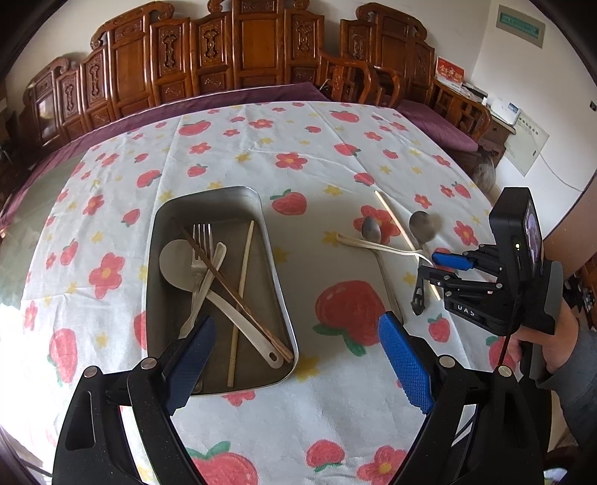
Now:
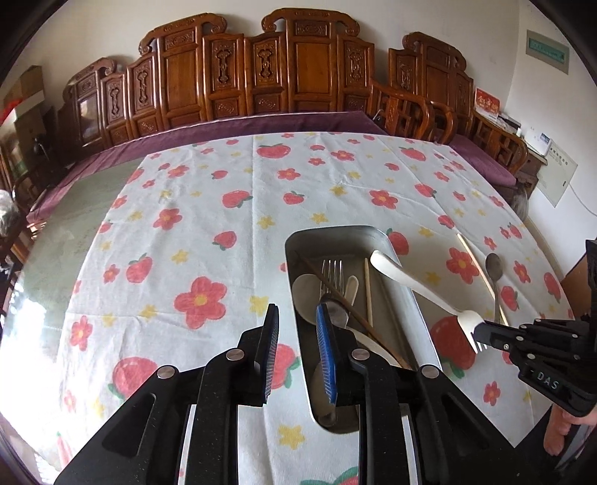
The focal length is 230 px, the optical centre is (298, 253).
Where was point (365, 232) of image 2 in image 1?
[240, 193]
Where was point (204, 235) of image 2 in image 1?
[117, 216]
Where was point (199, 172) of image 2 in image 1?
[126, 158]
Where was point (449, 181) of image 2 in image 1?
[381, 140]
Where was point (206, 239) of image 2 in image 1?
[118, 219]
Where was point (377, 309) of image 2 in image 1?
[253, 273]
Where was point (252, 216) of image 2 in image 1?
[156, 192]
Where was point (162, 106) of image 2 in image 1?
[112, 97]
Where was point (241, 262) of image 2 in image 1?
[139, 235]
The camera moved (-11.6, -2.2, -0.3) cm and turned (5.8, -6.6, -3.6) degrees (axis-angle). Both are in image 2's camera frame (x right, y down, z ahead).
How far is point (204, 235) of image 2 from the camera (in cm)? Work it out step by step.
Match in image 1: (117, 216)
Lens distortion: too large to triangulate
Estimated depth ≈ 32.7 cm
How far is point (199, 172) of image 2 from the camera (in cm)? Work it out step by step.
Match in image 1: (126, 158)
Lens distortion: too large to triangulate
Estimated depth ≈ 44.6 cm
